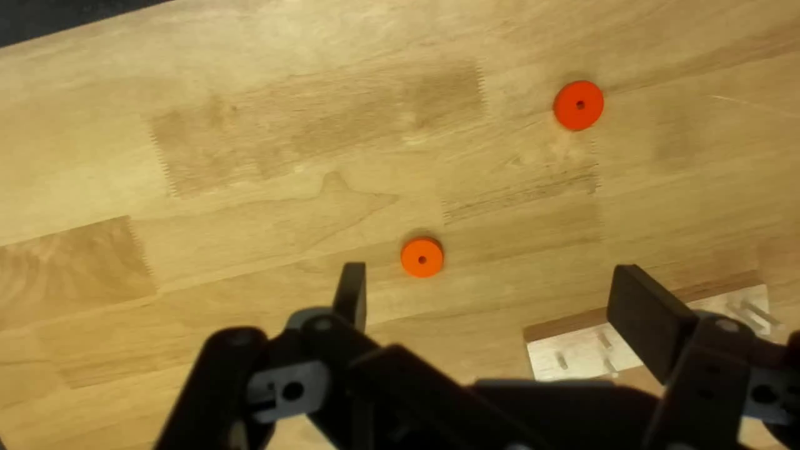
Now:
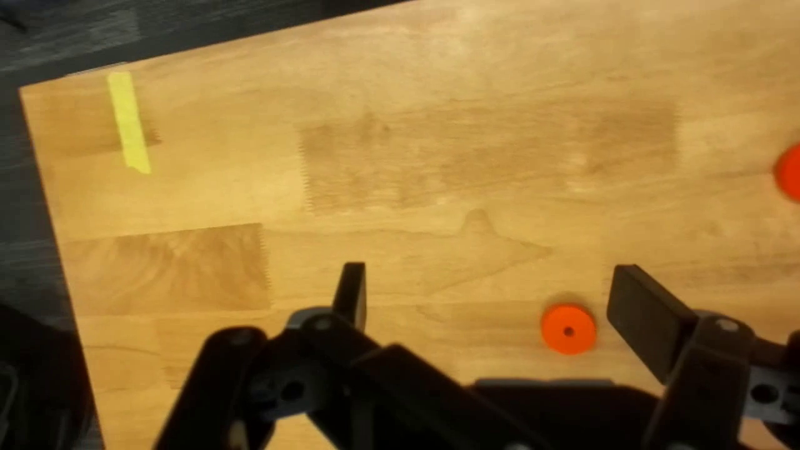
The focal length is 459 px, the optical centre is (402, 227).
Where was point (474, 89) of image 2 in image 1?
[309, 63]
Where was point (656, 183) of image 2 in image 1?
[471, 129]
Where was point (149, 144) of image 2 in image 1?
out of view
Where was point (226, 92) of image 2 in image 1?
[57, 89]
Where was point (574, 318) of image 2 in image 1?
[425, 248]
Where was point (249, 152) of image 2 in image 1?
[99, 147]
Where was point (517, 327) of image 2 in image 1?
[384, 265]
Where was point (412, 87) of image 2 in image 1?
[252, 67]
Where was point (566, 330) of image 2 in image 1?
[420, 259]
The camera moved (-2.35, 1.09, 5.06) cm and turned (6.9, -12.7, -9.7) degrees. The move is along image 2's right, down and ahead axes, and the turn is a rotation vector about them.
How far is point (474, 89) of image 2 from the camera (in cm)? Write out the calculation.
Match in image 1: (309, 63)
Lens distortion: small
Corrected for the turn = (309, 63) rotated by (-6.9, 12.7, 9.7) degrees = (436, 121)
Parallax in x = 436 - 474 = -38 px
Pixels from centre = 436 - 402 = 34 px
Depth = (focal length × move right - pixels from centre × move ahead) / parallax = (459 × (-2.35) - 34 × 5.06) / (-38) = (-1078.65 - 172.04) / (-38) = -1250.69 / (-38) = 32.9 cm
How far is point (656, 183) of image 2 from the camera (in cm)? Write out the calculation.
Match in image 1: (471, 129)
Lens distortion: small
Corrected for the turn = (471, 129) rotated by (-6.9, 12.7, 9.7) degrees = (590, 204)
Parallax in x = 590 - 656 = -66 px
Pixels from centre = 590 - 402 = 188 px
Depth = (focal length × move right - pixels from centre × move ahead) / parallax = (459 × (-2.35) - 188 × 5.06) / (-66) = (-1078.65 - 951.28) / (-66) = -2029.93 / (-66) = 30.8 cm
